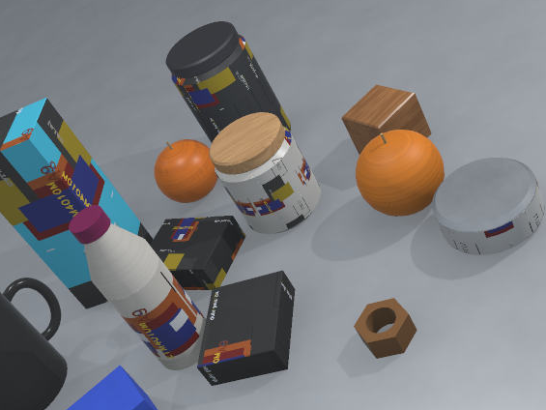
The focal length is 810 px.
[INFO] point-to-point distance the spot at <219, 164>–the box at pixel <247, 329>: 6.3 inches
[INFO] direct distance the spot at <77, 273>–the block at pixel <384, 115>: 13.2 inches
[INFO] distant one of the spot at <194, 48>, the nut at pixel <390, 336>: the spot at <194, 48>
[INFO] distance from the nut at pixel <390, 336> to the spot at <235, 156>: 9.1 inches
[INFO] viewer distance to the box at pixel <247, 329>: 26.1 inches
